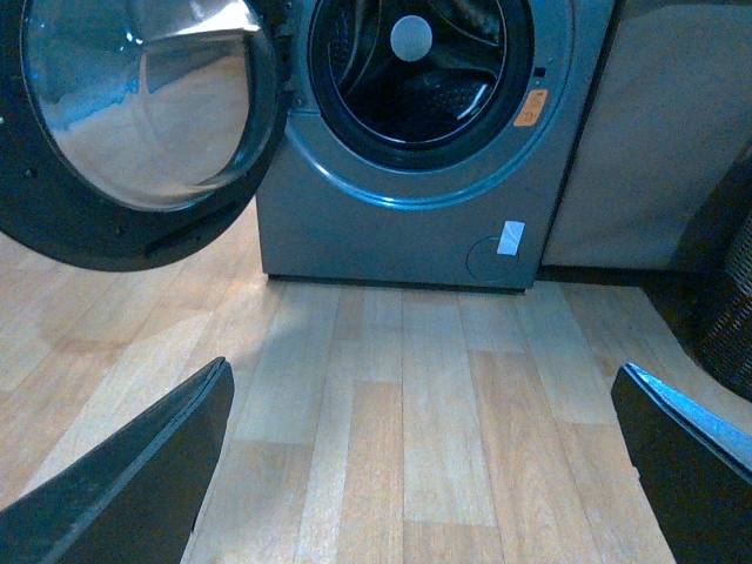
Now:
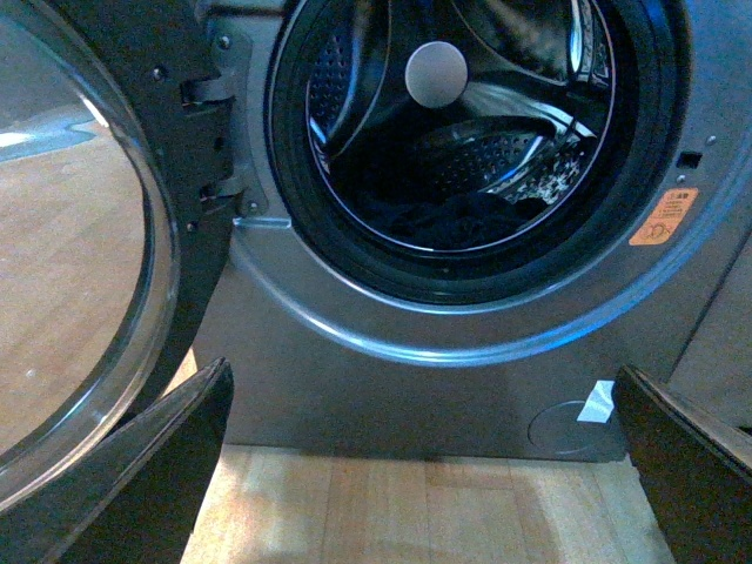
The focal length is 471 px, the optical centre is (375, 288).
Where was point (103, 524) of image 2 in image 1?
on the gripper
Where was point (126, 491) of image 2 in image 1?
on the gripper
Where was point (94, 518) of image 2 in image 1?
on the gripper
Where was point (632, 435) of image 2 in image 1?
on the gripper
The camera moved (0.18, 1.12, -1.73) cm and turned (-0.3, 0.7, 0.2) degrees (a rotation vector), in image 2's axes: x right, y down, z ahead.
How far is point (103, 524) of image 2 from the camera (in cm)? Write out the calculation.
Match in image 1: it moves with the camera, so can't triangulate
Depth by eye ≈ 6.1 cm
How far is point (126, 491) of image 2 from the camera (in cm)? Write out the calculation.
Match in image 1: it moves with the camera, so can't triangulate
Depth by eye ≈ 6.5 cm
